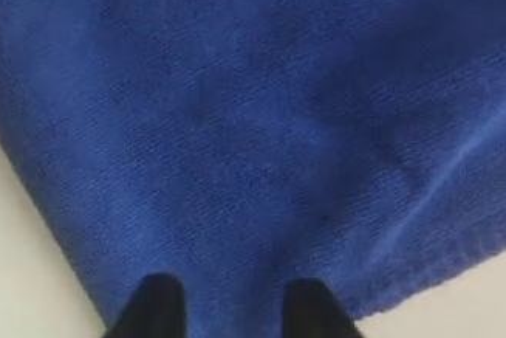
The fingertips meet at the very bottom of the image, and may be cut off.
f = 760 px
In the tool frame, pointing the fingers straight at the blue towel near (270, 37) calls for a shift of 0.4 in to the right and 1.1 in up.
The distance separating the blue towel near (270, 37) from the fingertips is 3.4 in.
